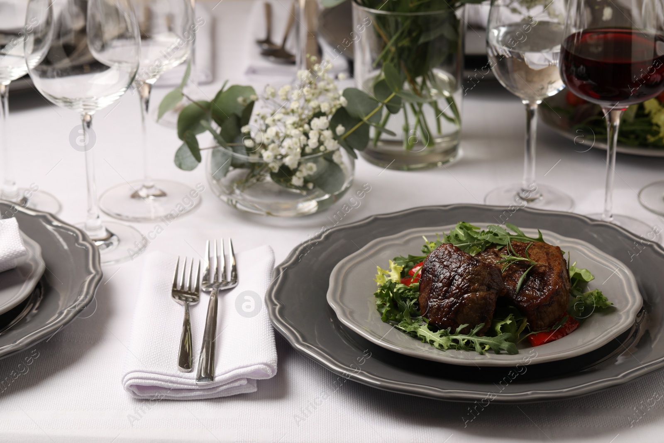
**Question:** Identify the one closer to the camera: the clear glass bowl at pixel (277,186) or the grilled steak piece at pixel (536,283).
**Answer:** The grilled steak piece

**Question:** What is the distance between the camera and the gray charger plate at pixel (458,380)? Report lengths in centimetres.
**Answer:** 68.1 centimetres

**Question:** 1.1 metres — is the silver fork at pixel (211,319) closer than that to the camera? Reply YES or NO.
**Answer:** YES

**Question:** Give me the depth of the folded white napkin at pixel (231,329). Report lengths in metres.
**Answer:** 0.757 metres

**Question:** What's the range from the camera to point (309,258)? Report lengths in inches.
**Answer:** 32.4 inches

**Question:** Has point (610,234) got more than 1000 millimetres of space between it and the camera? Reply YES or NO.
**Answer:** NO

